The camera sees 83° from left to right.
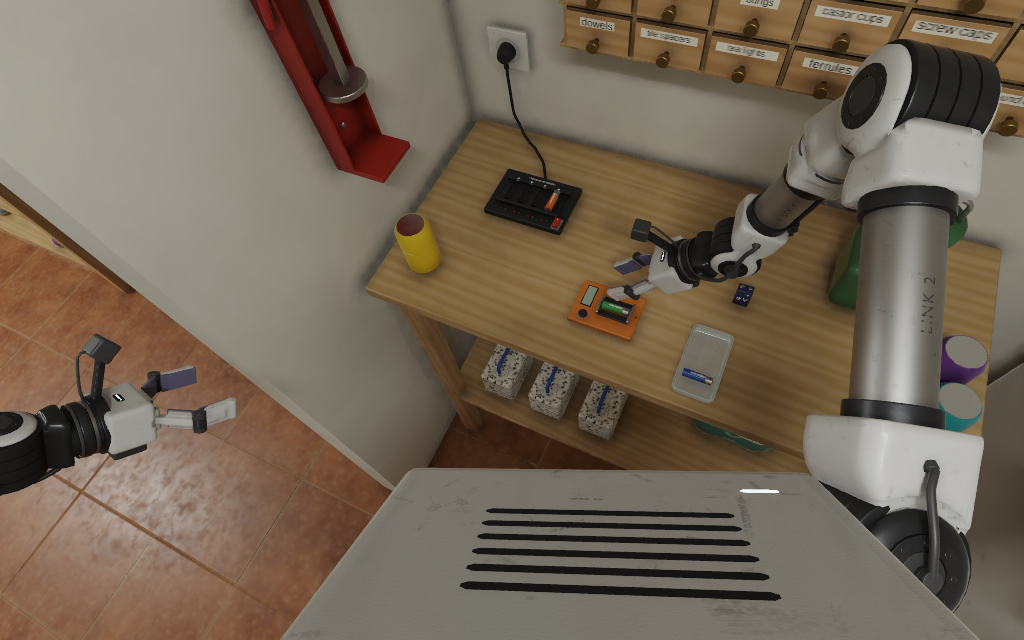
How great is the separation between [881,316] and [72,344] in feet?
8.782

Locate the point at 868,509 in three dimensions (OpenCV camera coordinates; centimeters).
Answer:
(26.5, 14.1, 42.8)

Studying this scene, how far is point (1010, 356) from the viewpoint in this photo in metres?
1.230

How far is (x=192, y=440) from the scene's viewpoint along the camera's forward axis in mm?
1978

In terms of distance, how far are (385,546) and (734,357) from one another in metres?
0.909

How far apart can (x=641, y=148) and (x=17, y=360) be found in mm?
2466

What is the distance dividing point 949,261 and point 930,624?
1.137 m

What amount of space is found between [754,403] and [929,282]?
50.7 centimetres

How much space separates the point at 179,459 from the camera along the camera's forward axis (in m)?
1.948

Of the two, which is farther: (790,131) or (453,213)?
(453,213)

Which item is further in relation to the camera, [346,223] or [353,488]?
[353,488]

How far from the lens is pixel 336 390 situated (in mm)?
1200

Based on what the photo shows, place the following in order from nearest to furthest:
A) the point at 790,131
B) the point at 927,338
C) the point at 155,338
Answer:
the point at 927,338, the point at 790,131, the point at 155,338

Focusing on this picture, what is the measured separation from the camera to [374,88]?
993mm

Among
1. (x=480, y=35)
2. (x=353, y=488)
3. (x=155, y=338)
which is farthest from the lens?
(x=155, y=338)

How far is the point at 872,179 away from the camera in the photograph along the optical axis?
0.482 meters

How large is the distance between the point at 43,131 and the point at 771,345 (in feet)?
3.321

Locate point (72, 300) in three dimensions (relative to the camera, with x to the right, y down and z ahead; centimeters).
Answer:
(-178.9, -7.9, 234.5)

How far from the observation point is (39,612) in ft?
5.747

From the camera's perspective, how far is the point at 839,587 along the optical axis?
135 mm

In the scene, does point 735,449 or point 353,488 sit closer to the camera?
point 735,449

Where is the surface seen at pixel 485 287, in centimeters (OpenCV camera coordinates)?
(-5.0, -6.2, 109.6)

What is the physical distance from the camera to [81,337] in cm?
224.7
